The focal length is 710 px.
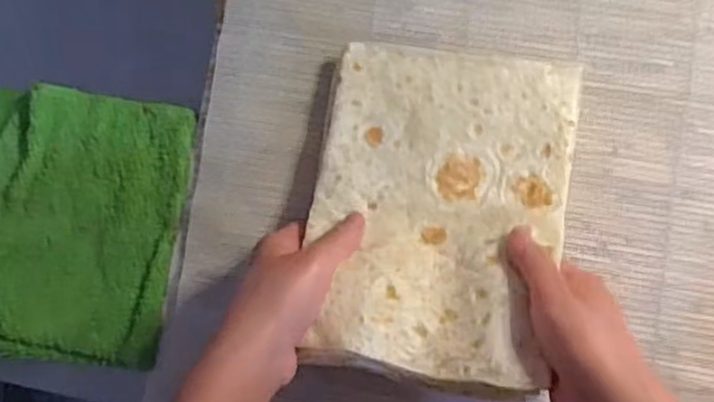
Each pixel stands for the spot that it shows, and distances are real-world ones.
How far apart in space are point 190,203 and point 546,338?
0.907 feet

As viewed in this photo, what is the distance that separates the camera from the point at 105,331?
0.531 meters

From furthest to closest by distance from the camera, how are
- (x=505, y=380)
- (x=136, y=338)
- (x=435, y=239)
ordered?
(x=136, y=338), (x=435, y=239), (x=505, y=380)

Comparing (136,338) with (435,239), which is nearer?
(435,239)

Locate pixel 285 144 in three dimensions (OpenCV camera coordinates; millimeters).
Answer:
(-54, -42, 529)

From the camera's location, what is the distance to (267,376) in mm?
395

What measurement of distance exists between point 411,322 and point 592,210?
6.50 inches

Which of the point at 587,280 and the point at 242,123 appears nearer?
the point at 587,280

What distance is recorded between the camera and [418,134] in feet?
1.639

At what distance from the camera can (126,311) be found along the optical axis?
0.531m

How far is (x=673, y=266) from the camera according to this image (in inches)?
19.90

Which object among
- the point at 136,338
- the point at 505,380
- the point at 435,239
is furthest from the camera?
the point at 136,338

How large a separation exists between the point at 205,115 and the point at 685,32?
350 mm

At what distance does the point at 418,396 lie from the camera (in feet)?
1.668

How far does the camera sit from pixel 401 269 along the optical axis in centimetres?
46.1

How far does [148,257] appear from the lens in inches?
21.01

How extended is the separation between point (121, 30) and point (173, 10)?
0.250ft

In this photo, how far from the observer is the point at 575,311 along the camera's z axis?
402 mm

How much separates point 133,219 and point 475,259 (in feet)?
0.854

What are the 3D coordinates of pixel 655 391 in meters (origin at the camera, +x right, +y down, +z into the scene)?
(0.155, 0.099, 0.368)

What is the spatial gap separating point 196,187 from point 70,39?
0.256 metres

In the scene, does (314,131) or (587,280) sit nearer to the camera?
(587,280)

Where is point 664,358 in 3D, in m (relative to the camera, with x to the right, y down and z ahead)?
(0.215, 0.110, 0.497)
